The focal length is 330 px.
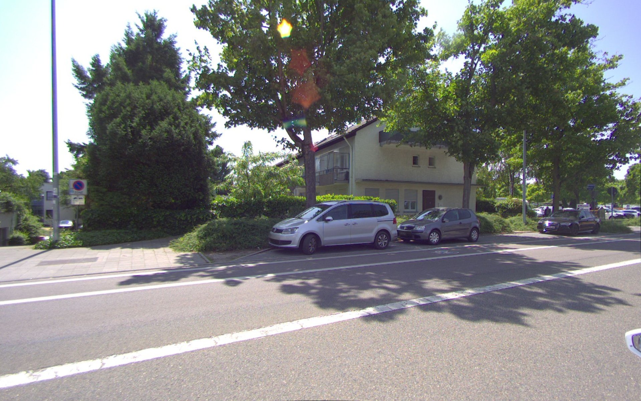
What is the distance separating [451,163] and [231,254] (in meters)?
23.6

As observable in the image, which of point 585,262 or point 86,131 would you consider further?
point 86,131

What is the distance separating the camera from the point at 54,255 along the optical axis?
9.20 meters

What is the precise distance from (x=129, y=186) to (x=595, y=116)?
27.3 m

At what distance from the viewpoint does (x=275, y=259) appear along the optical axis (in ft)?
30.1

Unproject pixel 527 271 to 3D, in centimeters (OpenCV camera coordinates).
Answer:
(442, 142, 710)

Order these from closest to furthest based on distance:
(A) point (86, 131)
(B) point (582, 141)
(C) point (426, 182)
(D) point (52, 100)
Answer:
(D) point (52, 100), (A) point (86, 131), (B) point (582, 141), (C) point (426, 182)

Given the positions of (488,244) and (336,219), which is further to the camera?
(488,244)

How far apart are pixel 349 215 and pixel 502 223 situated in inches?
509

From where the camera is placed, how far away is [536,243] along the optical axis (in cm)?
1274

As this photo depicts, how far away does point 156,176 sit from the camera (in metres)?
13.7

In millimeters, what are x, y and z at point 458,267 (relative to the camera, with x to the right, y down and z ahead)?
(3141, 1436, 7595)

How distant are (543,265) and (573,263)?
38.1 inches

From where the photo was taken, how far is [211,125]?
29.1 meters

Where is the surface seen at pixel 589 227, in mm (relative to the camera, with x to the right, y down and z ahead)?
(16635, 1477, 20493)

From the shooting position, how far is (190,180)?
571 inches

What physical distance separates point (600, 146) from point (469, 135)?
11.7 m

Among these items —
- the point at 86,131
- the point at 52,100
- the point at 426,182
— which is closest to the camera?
the point at 52,100

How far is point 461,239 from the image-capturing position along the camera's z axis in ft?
47.5

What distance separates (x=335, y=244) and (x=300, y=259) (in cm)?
333

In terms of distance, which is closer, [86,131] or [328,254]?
[328,254]

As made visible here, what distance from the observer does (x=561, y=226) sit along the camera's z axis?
18.9m

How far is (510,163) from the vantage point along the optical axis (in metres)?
27.6
